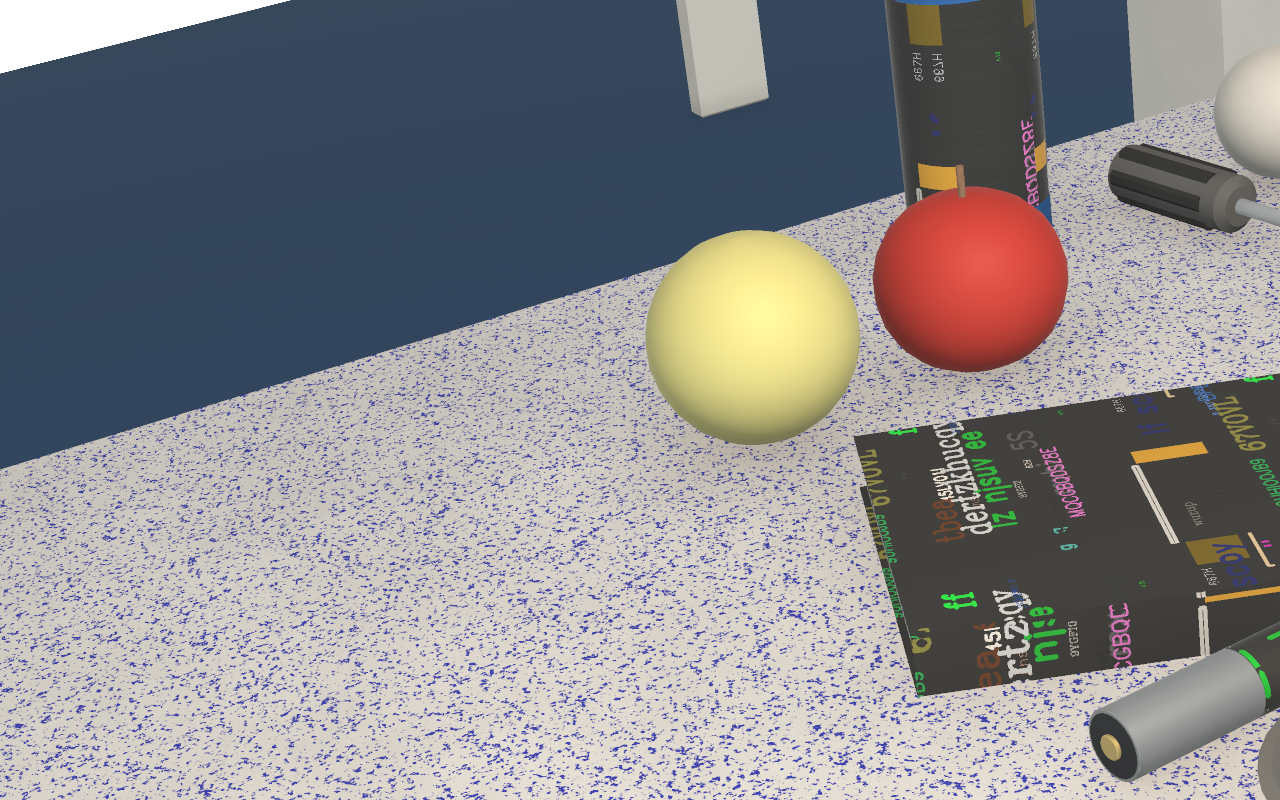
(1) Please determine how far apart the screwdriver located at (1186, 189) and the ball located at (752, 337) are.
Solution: roughly 8.7 inches
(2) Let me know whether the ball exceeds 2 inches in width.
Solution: yes
